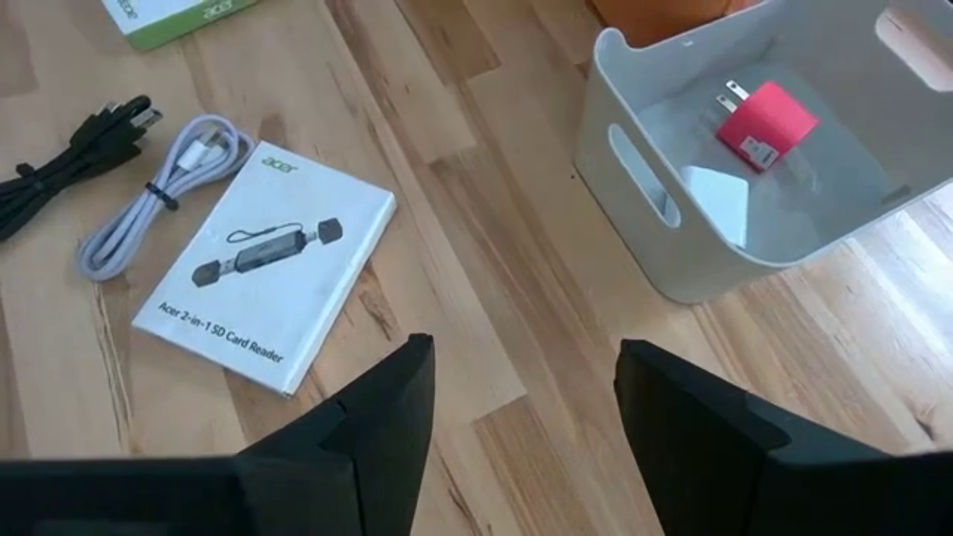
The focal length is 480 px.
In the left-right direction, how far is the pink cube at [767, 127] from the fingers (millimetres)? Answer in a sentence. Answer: The TCP must translate sideways to align with the pink cube at [767, 127], by 155 mm right.
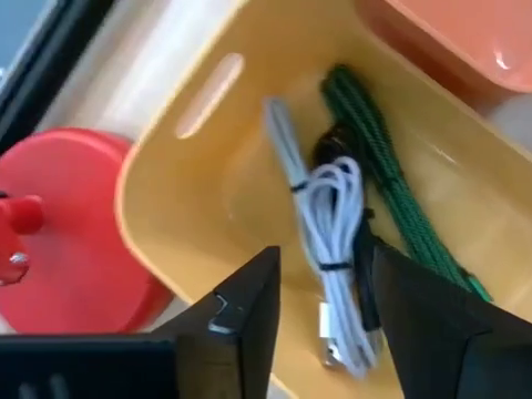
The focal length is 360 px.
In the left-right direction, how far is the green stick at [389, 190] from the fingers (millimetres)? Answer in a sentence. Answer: The TCP must translate sideways to align with the green stick at [389, 190], by 37 mm right.
